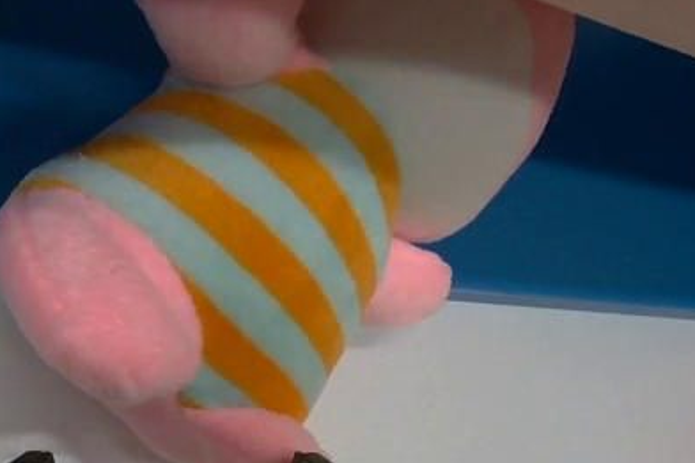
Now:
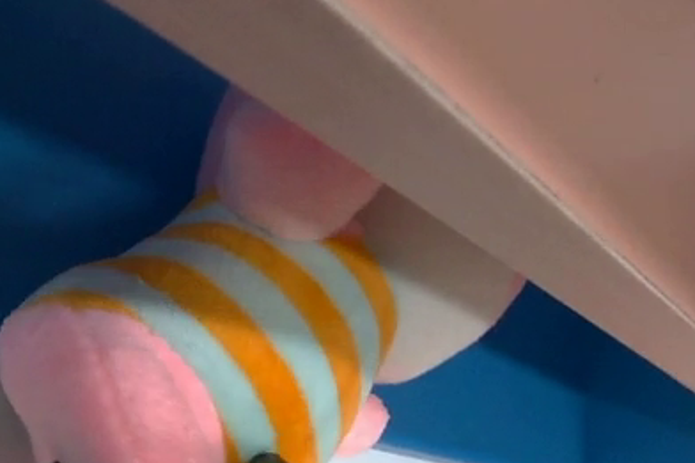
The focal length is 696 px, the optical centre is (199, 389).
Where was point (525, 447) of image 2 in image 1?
[691, 277]
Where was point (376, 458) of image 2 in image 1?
[493, 313]
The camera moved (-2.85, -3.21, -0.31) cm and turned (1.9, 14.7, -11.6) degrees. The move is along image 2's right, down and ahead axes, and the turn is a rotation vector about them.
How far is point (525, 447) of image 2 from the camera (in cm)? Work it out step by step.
Match in image 1: (691, 277)
Lens distortion: too large to triangulate
Estimated depth ≈ 35.6 cm
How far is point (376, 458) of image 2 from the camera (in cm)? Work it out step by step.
Match in image 1: (493, 313)
Lens distortion: small
Corrected for the turn = (493, 313) rotated by (-1.9, -14.7, 11.6) degrees = (306, 380)
Shift in y = 380 - 458 = -78 px
Pixels from centre = 380 - 389 = -9 px
Depth = (focal length · move down - pixels from centre · move ahead) / shift = (696 · (-3.21) - (-9) · (-0.31)) / (-78) = (-2234.16 - 2.79) / (-78) = -2236.95 / (-78) = 28.7 cm
